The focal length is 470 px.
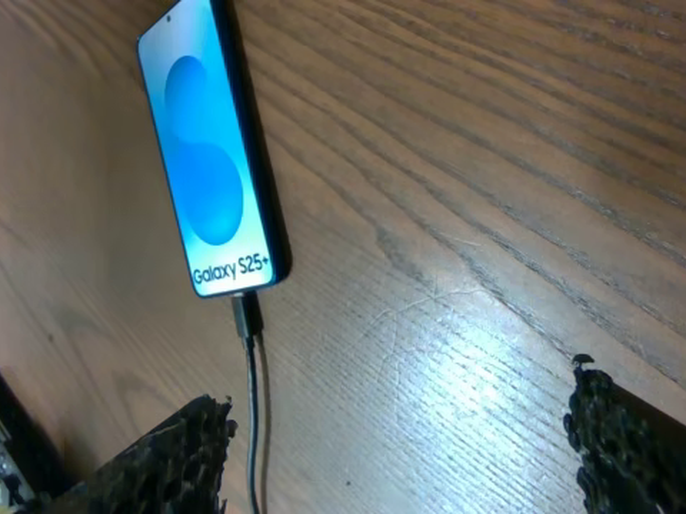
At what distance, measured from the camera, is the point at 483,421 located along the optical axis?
0.185 meters

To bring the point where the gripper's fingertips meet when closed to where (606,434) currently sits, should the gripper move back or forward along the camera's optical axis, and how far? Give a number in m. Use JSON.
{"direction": "back", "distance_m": 0.021}

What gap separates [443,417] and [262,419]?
12.0 cm

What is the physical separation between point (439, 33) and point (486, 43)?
0.020 m

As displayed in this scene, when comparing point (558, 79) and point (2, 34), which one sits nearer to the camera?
point (558, 79)

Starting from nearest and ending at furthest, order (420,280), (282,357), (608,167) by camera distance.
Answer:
(608,167) < (420,280) < (282,357)

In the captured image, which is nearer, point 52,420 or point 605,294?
point 605,294

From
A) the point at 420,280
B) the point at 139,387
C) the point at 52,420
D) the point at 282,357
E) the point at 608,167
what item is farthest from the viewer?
the point at 52,420

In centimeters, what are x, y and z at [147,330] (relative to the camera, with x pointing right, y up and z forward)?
(-13.6, -5.1, 33.6)

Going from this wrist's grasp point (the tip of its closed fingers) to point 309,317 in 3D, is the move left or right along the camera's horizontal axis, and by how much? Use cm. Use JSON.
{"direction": "left", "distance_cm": 2.4}

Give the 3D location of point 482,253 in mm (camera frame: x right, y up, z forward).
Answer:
(54, 1, 174)

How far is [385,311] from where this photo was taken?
8.15 inches

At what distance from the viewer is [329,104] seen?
0.208 m

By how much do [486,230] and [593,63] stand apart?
0.215 feet

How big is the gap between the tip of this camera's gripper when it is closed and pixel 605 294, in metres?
0.100

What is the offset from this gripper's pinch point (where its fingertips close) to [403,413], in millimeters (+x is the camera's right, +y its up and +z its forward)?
(20, -37, 114)

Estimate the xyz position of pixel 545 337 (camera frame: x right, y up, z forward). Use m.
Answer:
(0.074, -0.030, 0.164)

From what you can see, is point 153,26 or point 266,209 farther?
point 153,26

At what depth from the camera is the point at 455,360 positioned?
189 millimetres

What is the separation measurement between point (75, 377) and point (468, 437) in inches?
14.62

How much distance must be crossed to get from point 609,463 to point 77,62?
0.390 m

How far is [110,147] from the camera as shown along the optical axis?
0.327 m

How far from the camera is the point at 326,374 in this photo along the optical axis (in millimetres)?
235

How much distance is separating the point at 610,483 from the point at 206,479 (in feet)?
0.239

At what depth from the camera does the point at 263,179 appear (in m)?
0.237

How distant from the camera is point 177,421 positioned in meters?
0.085

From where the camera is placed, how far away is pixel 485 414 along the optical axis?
0.184 metres
